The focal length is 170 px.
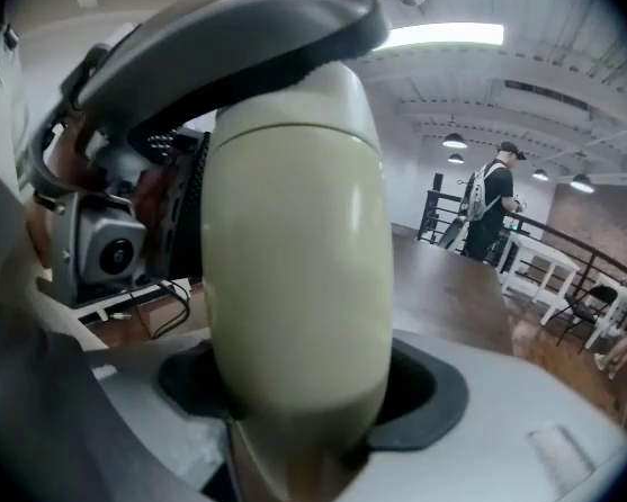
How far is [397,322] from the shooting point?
42.2 cm

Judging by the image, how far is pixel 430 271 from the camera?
653 millimetres

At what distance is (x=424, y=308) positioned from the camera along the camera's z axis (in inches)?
18.21

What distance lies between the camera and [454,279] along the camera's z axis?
0.598 metres

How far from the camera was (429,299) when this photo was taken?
49.9 centimetres

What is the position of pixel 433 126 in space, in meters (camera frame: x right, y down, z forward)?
(3.666, -3.705, 3.817)

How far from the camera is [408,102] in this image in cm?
282.5

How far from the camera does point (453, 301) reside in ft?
1.585

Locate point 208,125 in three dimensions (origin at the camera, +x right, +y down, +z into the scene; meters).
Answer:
(-0.880, -1.061, 1.094)

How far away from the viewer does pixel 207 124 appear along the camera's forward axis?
1.084 meters

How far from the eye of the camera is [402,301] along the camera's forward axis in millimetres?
499
